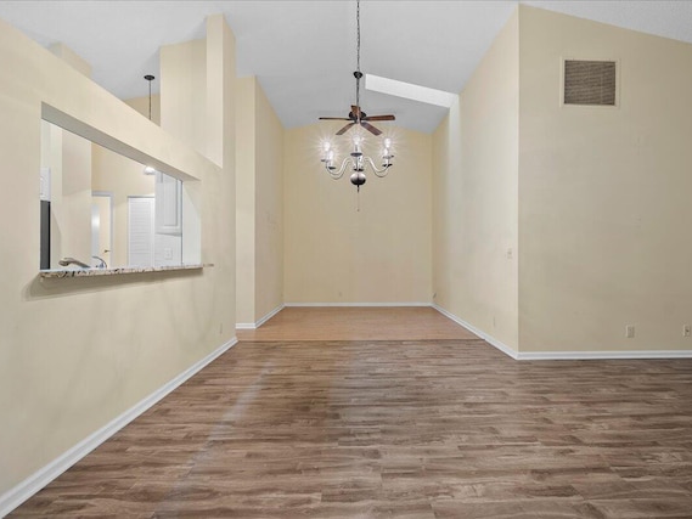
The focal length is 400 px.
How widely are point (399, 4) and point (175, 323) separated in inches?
168

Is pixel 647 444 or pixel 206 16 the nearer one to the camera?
pixel 647 444

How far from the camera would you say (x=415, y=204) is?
9451mm

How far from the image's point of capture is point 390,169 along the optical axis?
945 cm

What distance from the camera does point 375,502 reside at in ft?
6.07

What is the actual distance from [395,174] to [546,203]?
5.37m

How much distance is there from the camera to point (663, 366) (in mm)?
4015

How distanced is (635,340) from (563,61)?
127 inches

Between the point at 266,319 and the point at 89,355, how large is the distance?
4976 millimetres

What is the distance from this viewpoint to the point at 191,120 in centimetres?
513

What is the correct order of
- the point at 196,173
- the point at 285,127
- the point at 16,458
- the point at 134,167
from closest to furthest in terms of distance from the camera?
the point at 16,458 < the point at 196,173 < the point at 134,167 < the point at 285,127

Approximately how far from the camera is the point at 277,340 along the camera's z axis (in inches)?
215

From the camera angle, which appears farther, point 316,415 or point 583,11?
point 583,11

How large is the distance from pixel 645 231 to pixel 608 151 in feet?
3.26

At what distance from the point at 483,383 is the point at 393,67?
4.99 meters

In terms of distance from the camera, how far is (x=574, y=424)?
264cm

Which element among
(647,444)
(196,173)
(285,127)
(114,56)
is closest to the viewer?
(647,444)

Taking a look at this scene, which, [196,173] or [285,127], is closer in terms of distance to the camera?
[196,173]

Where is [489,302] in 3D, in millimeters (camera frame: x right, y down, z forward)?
(1930, 573, 5272)

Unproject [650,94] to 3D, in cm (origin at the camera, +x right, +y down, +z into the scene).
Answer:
(342, -186, 436)

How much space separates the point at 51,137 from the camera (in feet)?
16.2

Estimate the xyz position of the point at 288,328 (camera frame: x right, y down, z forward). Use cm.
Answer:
(-91, 111, 640)

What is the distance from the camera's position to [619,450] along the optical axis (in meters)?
2.28
